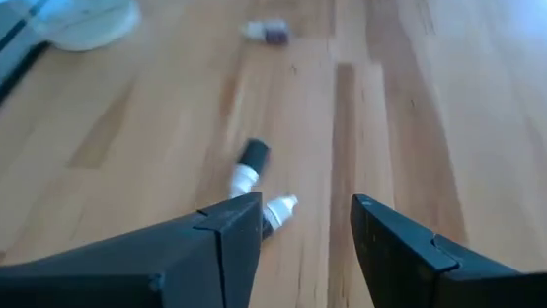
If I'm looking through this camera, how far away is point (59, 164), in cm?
Approximately 26.9cm.
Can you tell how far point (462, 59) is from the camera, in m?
Approximately 0.297m.
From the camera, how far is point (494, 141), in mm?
Approximately 242mm.
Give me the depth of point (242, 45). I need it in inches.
Approximately 13.3in.
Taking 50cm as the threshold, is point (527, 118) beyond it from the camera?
No.
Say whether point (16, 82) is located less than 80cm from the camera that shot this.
Yes.
